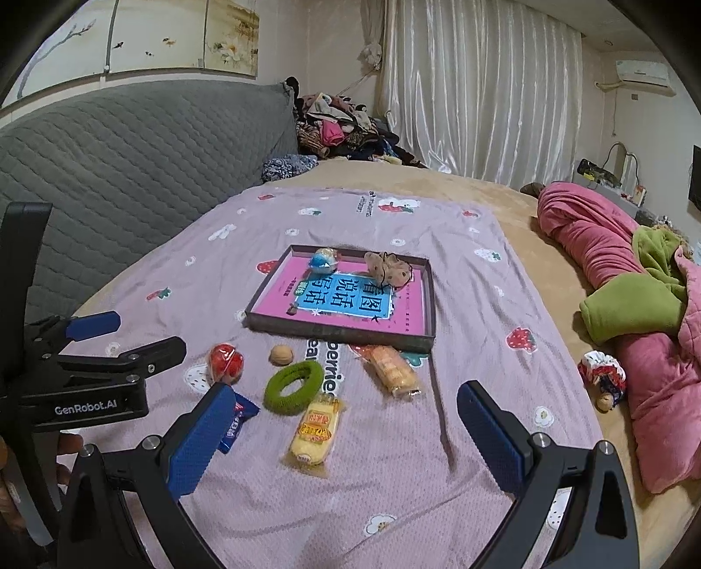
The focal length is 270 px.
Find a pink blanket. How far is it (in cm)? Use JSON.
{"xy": [563, 214], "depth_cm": 65.4}
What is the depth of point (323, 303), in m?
0.476
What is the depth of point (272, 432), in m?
0.284
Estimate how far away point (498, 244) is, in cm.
66.8
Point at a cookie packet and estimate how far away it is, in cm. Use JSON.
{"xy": [393, 370], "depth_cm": 32.9}
